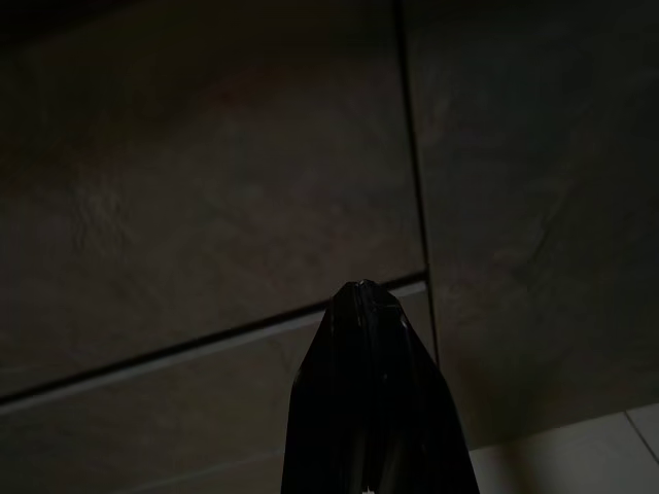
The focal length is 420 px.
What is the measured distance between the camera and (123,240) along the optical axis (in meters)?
0.195

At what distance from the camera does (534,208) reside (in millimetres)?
228

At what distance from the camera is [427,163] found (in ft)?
0.633

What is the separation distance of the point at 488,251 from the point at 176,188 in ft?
0.581

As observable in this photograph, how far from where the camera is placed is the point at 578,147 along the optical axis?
0.660 feet

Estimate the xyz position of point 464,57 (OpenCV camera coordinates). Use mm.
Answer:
(51, -71, 158)

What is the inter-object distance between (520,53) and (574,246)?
0.483 ft

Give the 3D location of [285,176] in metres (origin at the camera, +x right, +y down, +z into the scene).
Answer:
(-0.021, -0.030, 0.185)

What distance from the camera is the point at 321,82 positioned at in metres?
0.156

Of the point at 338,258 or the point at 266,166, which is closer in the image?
the point at 266,166

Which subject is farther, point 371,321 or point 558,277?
point 558,277

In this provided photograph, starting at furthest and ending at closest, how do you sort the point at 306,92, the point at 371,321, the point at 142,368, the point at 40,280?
1. the point at 142,368
2. the point at 40,280
3. the point at 306,92
4. the point at 371,321

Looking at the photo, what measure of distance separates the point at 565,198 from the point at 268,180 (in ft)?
0.530

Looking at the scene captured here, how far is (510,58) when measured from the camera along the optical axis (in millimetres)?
161

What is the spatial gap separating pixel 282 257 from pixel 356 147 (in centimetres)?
7.4

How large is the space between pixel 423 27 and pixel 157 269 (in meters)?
0.165

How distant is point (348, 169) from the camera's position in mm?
188

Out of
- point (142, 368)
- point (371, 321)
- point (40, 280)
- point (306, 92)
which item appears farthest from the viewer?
point (142, 368)

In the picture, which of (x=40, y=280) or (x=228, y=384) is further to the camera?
(x=228, y=384)

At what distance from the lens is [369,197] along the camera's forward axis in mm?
201

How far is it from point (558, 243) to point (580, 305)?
0.091m

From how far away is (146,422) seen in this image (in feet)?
1.068

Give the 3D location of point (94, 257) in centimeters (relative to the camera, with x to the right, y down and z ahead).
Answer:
(-11.5, 0.7, 20.0)
